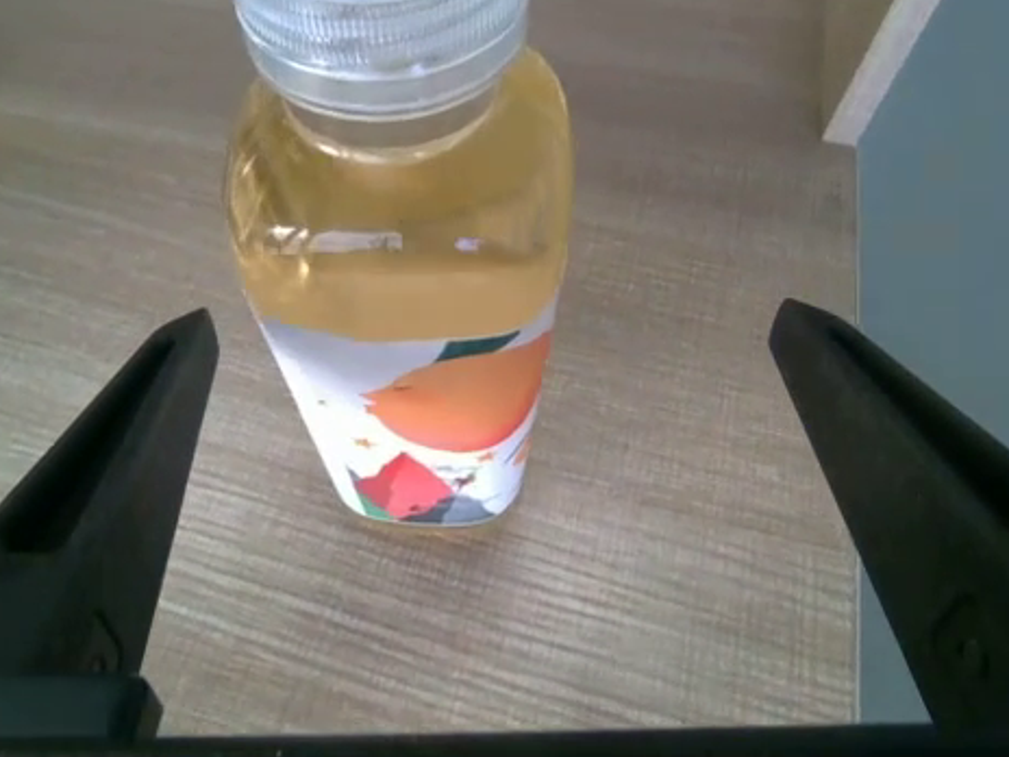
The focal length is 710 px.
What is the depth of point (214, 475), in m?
0.24
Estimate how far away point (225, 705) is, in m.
0.20
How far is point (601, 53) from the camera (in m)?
0.38
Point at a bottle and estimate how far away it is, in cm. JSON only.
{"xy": [401, 170], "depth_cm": 10.7}
